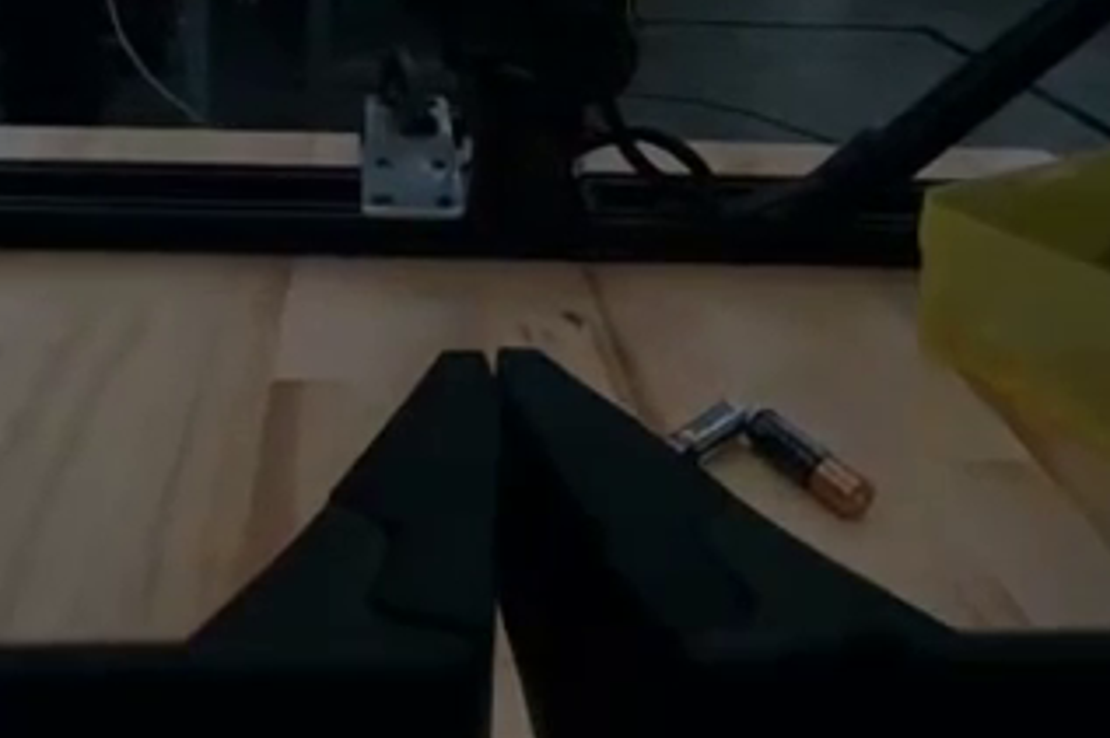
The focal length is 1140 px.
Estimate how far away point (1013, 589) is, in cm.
33.4
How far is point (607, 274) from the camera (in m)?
0.529
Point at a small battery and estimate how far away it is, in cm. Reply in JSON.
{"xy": [786, 449], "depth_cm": 38.4}
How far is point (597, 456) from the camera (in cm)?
7.9
